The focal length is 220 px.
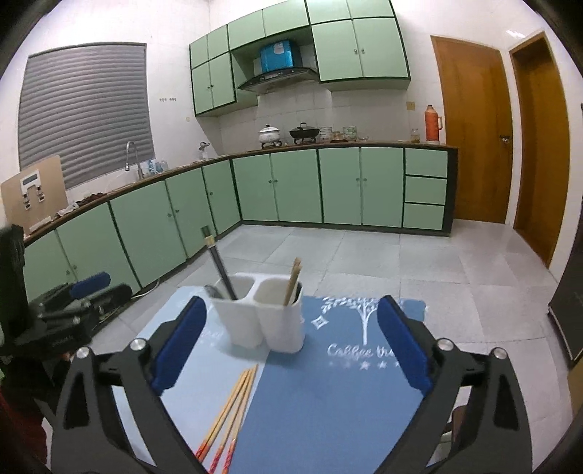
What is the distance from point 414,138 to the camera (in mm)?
1487

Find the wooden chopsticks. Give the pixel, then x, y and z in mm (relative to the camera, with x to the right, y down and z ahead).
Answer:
[293,281], at (2, 50, 257)

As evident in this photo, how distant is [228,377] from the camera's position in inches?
12.42

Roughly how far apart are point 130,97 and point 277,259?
212.7 centimetres

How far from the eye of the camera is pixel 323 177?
6.226ft

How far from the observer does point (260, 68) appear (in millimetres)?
2087

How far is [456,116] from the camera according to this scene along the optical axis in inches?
60.46

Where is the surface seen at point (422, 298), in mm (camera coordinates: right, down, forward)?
(740, 341, 1085)

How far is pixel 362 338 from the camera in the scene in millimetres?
367

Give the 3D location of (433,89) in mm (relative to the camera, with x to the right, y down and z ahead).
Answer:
(1406, -1485, 1511)

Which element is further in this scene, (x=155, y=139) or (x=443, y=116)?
(x=155, y=139)

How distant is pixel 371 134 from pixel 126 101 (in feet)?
8.141

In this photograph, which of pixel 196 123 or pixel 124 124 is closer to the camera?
pixel 124 124

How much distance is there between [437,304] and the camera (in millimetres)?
1015

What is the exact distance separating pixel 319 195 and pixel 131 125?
6.477ft

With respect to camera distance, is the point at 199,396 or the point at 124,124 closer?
the point at 199,396

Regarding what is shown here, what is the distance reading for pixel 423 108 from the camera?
1.658 meters

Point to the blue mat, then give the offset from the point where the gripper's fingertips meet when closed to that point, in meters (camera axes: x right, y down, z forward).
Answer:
[328,394], offset (0.054, 0.199, 0.145)

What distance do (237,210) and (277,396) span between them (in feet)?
7.351
